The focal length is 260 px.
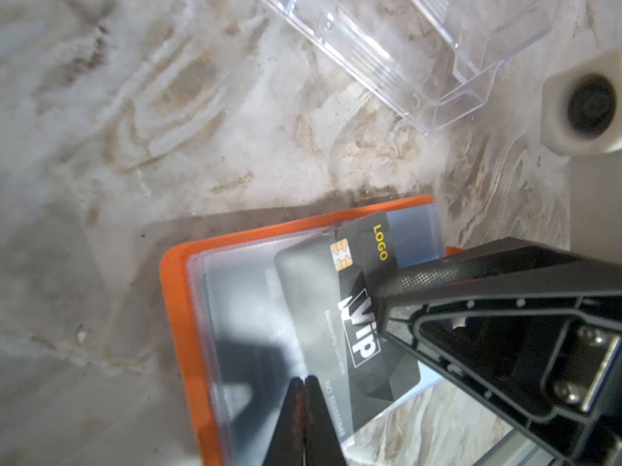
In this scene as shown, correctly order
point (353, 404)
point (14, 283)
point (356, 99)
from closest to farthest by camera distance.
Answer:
point (14, 283) < point (353, 404) < point (356, 99)

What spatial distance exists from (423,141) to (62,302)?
181 mm

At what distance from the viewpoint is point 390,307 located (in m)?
0.11

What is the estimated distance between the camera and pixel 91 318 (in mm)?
83

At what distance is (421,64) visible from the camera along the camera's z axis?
0.517 ft

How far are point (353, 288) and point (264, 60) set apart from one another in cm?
9.8

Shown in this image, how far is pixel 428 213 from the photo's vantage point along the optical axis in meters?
0.14

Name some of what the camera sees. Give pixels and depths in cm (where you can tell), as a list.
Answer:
- card holder [182, 322]: 9.1 cm
- black credit card [355, 330]: 11.4 cm
- clear sleeve [250, 307]
- clear stand [419, 49]

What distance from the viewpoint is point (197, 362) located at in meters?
0.09

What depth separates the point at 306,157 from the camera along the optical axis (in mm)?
122

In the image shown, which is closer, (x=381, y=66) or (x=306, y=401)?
(x=306, y=401)

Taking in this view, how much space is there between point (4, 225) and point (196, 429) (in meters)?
0.09

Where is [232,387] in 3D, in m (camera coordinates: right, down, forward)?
(-0.029, 0.054, 0.095)

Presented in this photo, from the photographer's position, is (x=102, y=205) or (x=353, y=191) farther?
(x=353, y=191)

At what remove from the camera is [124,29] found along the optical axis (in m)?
0.09

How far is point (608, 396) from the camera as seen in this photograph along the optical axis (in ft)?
0.28

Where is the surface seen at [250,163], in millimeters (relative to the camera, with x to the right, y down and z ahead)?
(-25, -27, 109)

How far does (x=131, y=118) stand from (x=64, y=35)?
0.03m
